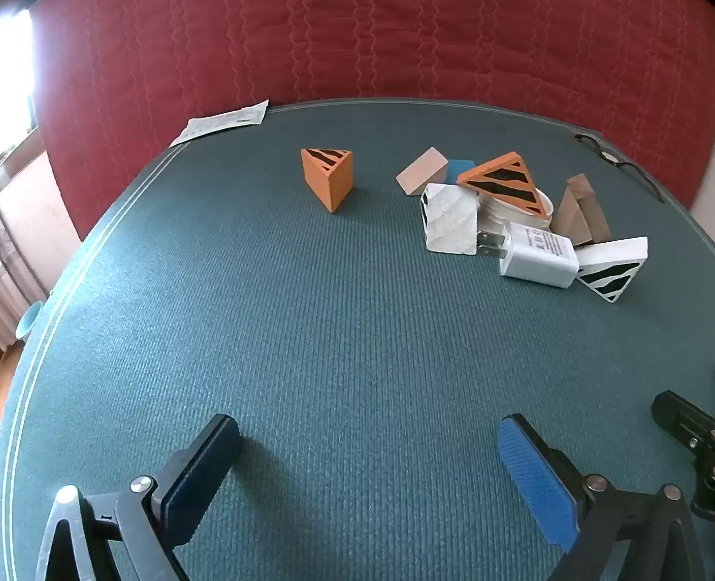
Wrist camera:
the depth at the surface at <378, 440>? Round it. about 11 centimeters
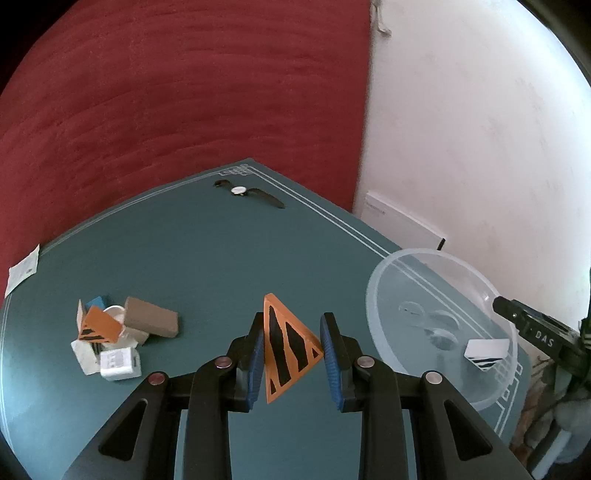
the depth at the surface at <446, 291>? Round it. about 28 centimeters
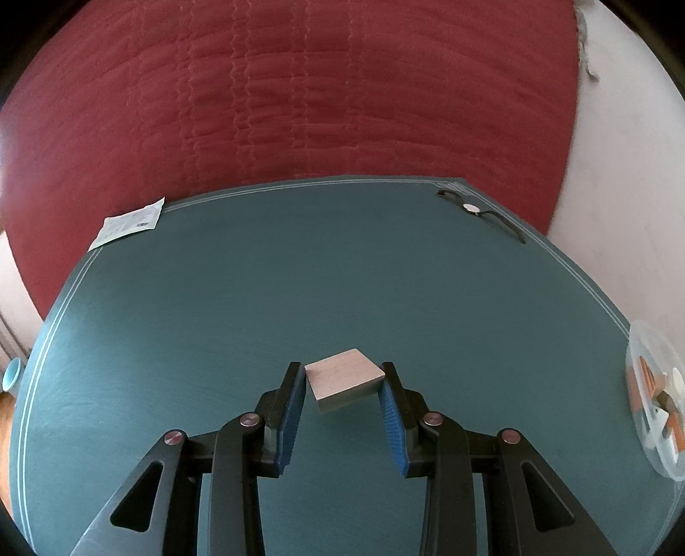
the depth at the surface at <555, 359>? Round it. about 18 centimeters
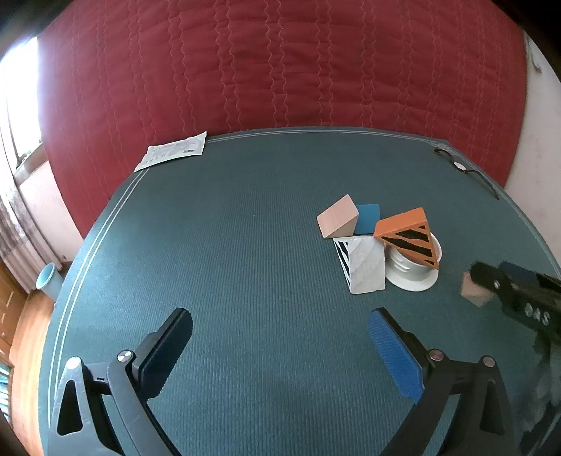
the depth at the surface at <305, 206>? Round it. about 23 centimeters
